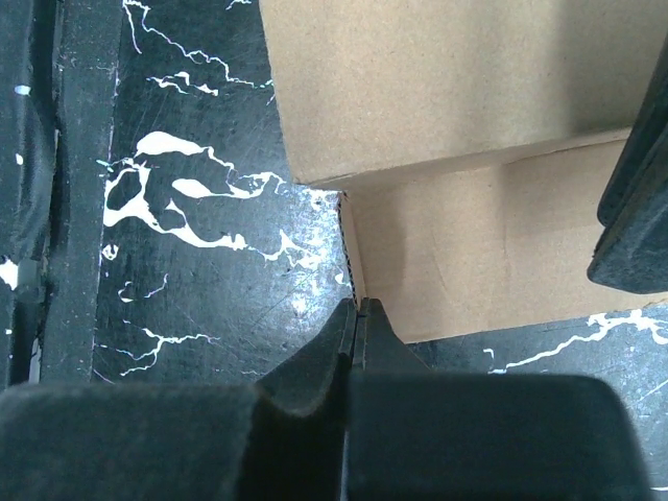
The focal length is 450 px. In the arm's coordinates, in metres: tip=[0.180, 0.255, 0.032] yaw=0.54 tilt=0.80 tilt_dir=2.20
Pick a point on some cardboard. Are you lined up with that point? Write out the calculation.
Cardboard: pixel (435, 86)
Spot straight below the gripper: (365, 298)
Offset right in the picture: about 0.023 m
Offset up in the picture: about 0.058 m
Picture right, in the arm's axes = (cos(yaw), sin(yaw)) = (cos(0.54), sin(0.54)) = (0.858, 0.514)
Picture up, in the arm's axes = (-sin(yaw), cos(yaw)) = (-0.514, 0.858)
Move = offset right * picture right + offset up * picture up = 0.023 * (0.858, 0.514) + 0.058 * (-0.514, 0.858) = (-0.010, 0.062) m
Goal = tip + move = (0.180, 0.255) + (-0.010, 0.062) = (0.170, 0.317) m
Distance to move = sqrt((-0.010)^2 + 0.062^2) = 0.063 m
Lined up (within 0.02 m)? 0.063 >= 0.02, so no
